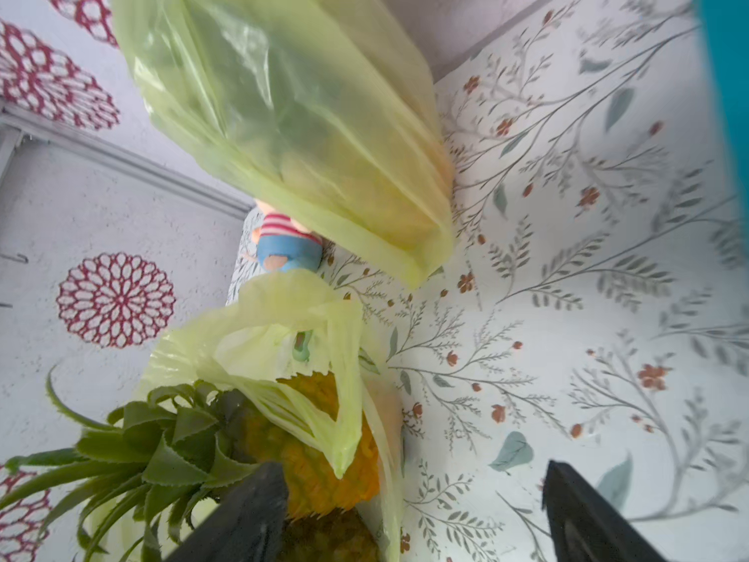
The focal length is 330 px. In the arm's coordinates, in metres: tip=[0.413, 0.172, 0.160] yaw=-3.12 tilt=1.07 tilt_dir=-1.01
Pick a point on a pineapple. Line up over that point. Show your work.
Pineapple: at (313, 466)
Where the gripper would land: (591, 463)
Gap right in the image ≈ -0.142 m
Gap up in the image ≈ -0.004 m
Image right, in the arm's axes = (cos(yaw), sin(yaw)) = (cos(-3.12), sin(-3.12)) = (-1.000, -0.022)
Image up, in the arm's axes = (-sin(yaw), cos(yaw)) = (0.022, -1.000)
Move = gap right × image right + gap up × image up = -0.142 × (-1.000, -0.022) + (-0.004) × (0.022, -1.000) = (0.142, 0.007) m
New position = tip + move = (0.413, 0.172) + (0.142, 0.007) = (0.555, 0.179) m
Distance to move = √(0.142² + 0.007²) = 0.142 m
Already lined up (within 0.02 m)? 0.142 ≥ 0.02, so no
